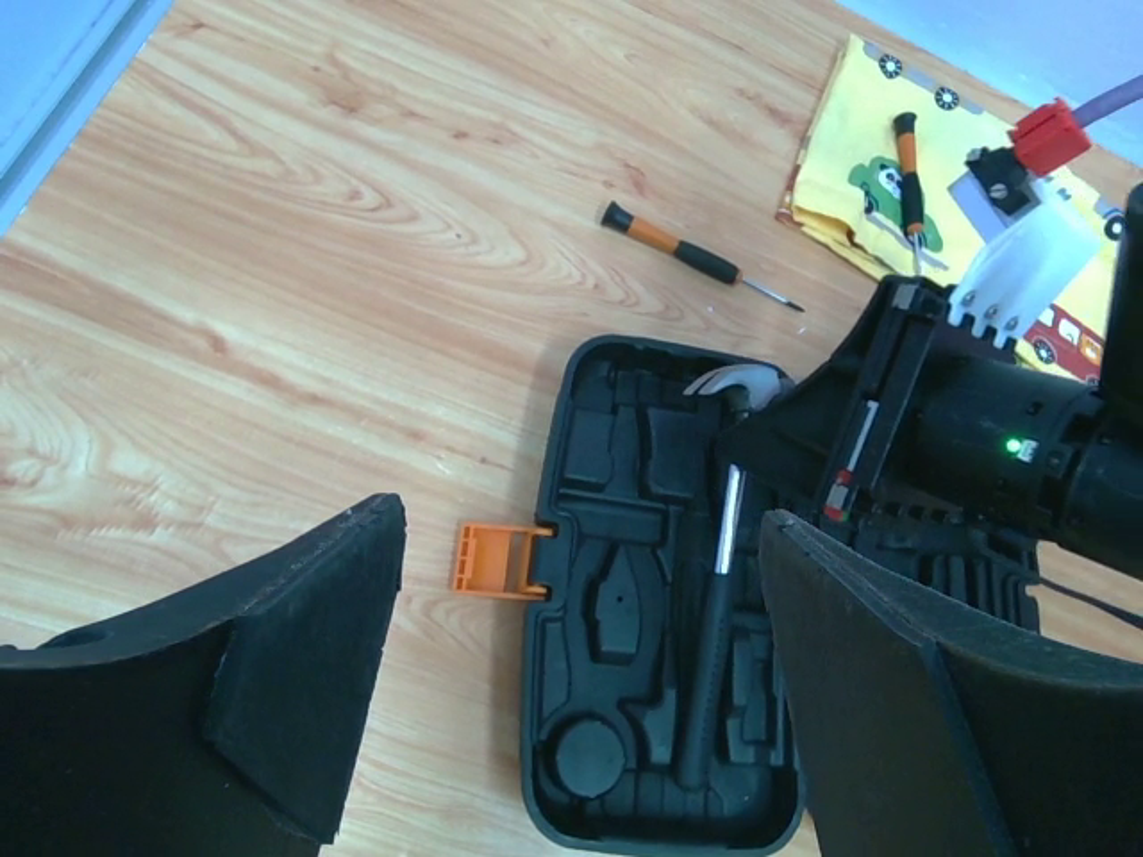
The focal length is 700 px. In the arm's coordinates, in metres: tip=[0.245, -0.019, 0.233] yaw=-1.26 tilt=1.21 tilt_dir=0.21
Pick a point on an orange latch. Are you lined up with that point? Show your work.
Orange latch: at (493, 554)
Spot straight below the gripper: (468, 605)
Error right in the image ≈ 0.010 m
Error up in the image ≈ 0.025 m
Image right, in the arm's axes = (cos(yaw), sin(yaw)) = (cos(-1.26), sin(-1.26)) = (0.306, -0.952)
Image up, in the arm's axes = (-sin(yaw), cos(yaw)) = (0.952, 0.306)
Move = error right × image right + error up × image up = 0.010 × (0.306, -0.952) + 0.025 × (0.952, 0.306) = (0.027, -0.002) m
Goal = tip + move = (0.245, -0.019) + (0.027, -0.002) = (0.272, -0.021) m
Length of the move = √(0.027² + (-0.002)²) = 0.027 m
Lined up (within 0.02 m)? 0.027 ≥ 0.02, so no
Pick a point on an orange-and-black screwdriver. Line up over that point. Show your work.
Orange-and-black screwdriver: at (708, 263)
Spot straight below the gripper: (468, 605)
Error right in the image ≈ 0.130 m
Error up in the image ≈ 0.213 m
Image right, in the arm's axes = (cos(yaw), sin(yaw)) = (cos(-1.26), sin(-1.26)) = (0.306, -0.952)
Image up, in the arm's axes = (-sin(yaw), cos(yaw)) = (0.952, 0.306)
Move = error right × image right + error up × image up = 0.130 × (0.306, -0.952) + 0.213 × (0.952, 0.306) = (0.243, -0.059) m
Goal = tip + move = (0.245, -0.019) + (0.243, -0.059) = (0.488, -0.078) m
Length of the move = √(0.243² + (-0.059)²) = 0.250 m
Lined up to begin with (within 0.02 m)? 0.250 ≥ 0.02, so no
